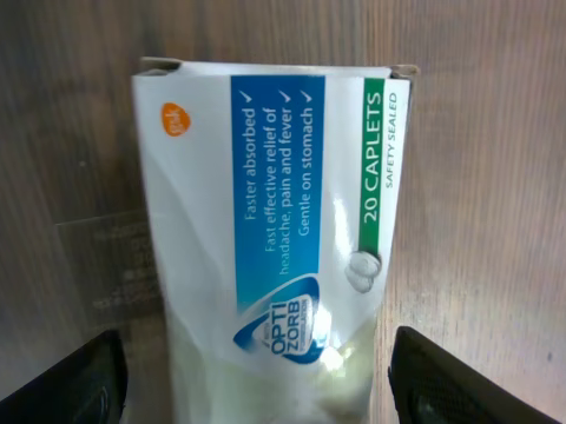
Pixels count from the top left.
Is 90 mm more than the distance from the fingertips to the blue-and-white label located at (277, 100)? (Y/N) Y
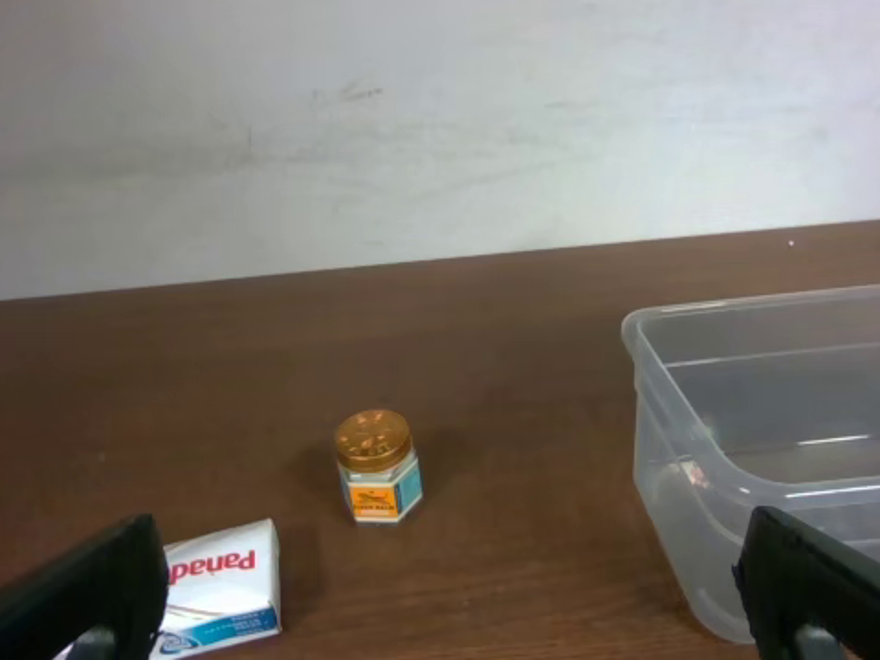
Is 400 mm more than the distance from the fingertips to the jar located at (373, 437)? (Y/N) Y
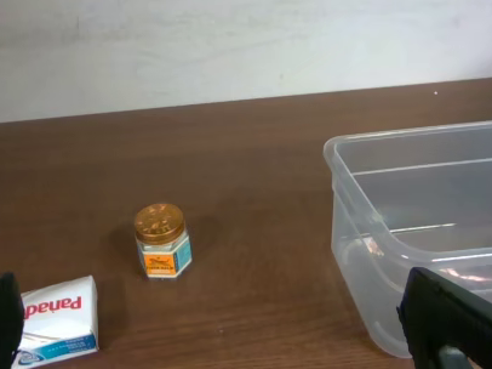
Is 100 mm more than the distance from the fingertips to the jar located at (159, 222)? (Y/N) N
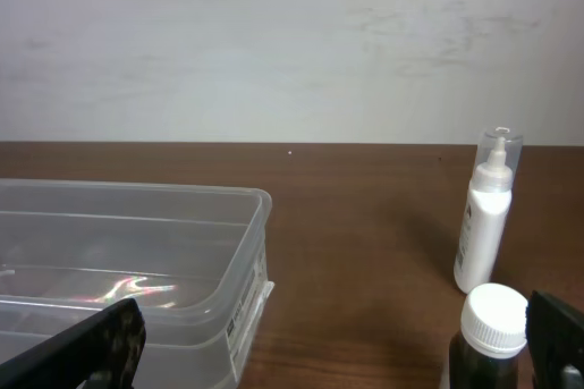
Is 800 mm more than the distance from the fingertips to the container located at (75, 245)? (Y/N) Y
